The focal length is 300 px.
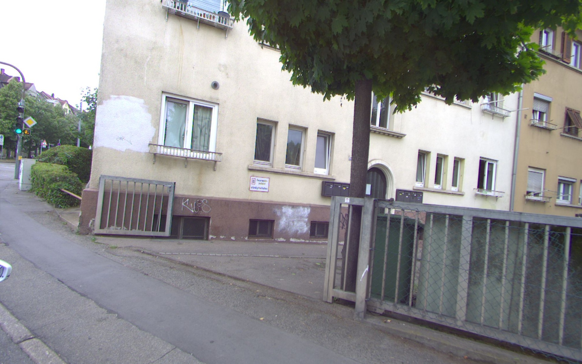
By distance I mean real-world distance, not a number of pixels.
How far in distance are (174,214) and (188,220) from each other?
0.37 meters

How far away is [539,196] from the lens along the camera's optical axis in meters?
12.6

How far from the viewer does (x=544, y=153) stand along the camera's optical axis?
12536 millimetres

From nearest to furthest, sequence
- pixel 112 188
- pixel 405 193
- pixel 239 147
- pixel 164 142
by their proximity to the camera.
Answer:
pixel 112 188, pixel 164 142, pixel 239 147, pixel 405 193

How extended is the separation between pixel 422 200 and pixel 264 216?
5302mm

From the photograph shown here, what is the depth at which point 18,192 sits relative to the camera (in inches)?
398

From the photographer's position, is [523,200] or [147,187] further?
[523,200]

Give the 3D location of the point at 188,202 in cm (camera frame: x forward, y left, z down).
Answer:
(655, 228, 26)

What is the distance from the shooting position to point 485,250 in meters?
2.86

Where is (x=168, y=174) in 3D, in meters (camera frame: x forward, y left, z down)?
(6.48, 2.68, -0.32)

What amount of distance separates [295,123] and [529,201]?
1086 centimetres

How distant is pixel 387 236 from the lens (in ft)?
10.5

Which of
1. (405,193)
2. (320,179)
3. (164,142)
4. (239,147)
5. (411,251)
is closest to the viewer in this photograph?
(411,251)

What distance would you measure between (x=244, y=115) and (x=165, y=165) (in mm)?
2111

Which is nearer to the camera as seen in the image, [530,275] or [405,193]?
[530,275]

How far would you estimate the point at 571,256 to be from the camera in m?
2.49

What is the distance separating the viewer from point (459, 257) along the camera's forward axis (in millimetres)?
2918

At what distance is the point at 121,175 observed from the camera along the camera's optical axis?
6086 millimetres

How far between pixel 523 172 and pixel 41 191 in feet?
55.3

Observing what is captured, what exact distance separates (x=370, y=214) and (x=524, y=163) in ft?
40.8

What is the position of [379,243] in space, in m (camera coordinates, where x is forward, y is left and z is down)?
(3.41, -1.00, 0.58)

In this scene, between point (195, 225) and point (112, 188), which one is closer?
point (112, 188)

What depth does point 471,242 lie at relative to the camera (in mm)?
2783
